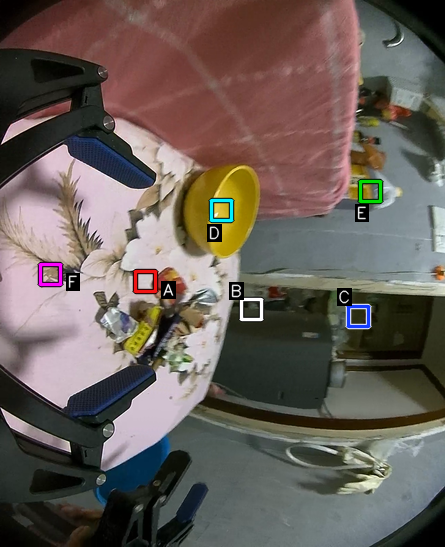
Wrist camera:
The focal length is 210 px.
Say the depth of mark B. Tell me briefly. 1614mm.
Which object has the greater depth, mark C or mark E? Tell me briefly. Mark C is further away.
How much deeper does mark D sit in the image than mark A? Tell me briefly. 100mm farther.
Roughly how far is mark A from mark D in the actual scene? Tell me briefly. The distance is about 182mm.
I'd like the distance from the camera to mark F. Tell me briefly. Estimated at 133mm.
